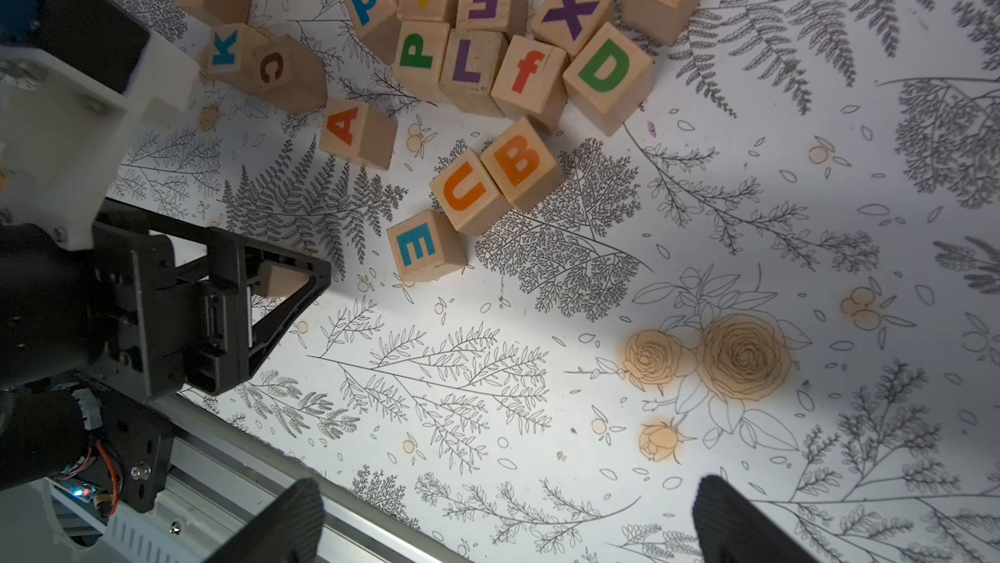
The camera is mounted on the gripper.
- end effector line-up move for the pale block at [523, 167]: Right: 8 millimeters, up: 50 millimeters.
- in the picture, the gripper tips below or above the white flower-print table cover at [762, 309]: Below.
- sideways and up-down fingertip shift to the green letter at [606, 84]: Right: 46 millimeters, up: 84 millimeters.
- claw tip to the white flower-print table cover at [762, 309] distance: 155 millimeters.
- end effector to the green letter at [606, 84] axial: 133 millimeters.
